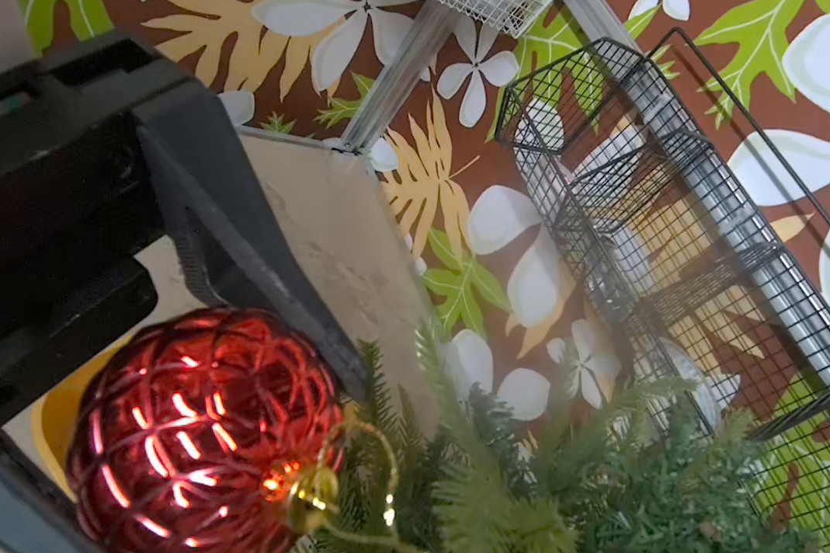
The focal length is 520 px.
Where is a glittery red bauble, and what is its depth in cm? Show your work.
Position in the image: (210, 411)
Edges: (83, 396), (295, 476)
Size in pixels = sqrt((295 - 83)^2 + (476 - 396)^2) = 227 px
Actual size: about 4.3 cm
Depth = focal length * actual size / size in pixels = 520 * 4.3 / 227 = 9.9 cm
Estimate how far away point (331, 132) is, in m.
0.87
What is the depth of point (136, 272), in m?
0.15
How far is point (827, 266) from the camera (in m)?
0.45
